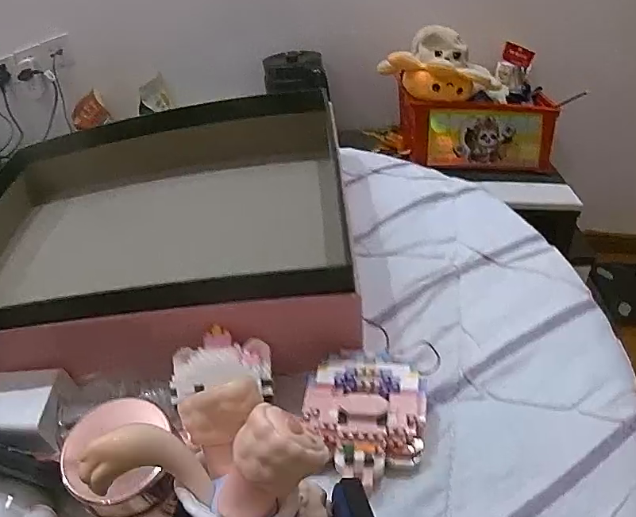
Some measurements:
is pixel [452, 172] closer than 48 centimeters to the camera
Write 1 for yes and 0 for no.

0

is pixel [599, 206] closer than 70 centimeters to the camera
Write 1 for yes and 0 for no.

0

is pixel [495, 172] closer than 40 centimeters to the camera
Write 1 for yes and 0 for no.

0

